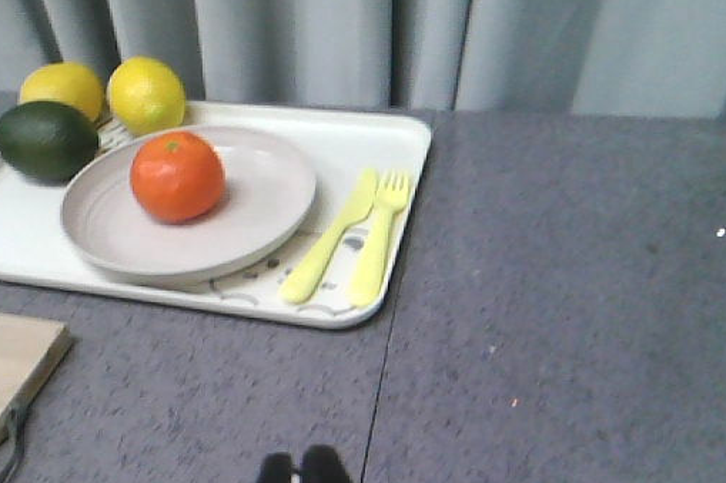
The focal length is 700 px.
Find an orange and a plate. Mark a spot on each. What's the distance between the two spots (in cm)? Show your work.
Orange: pixel (177, 178), depth ≈ 51.3 cm
Plate: pixel (139, 250), depth ≈ 53.2 cm
Offset in the image plane ≈ 6.0 cm
Depth offset = 53.2 - 51.3 = 1.9 cm
Straight-line distance = sqrt(offset in the image plane^2 + depth offset^2) = sqrt(6.0^2 + 1.9^2) = 6.3 cm
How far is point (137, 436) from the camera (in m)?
0.41
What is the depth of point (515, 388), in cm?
41.2
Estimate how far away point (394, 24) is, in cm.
64.7
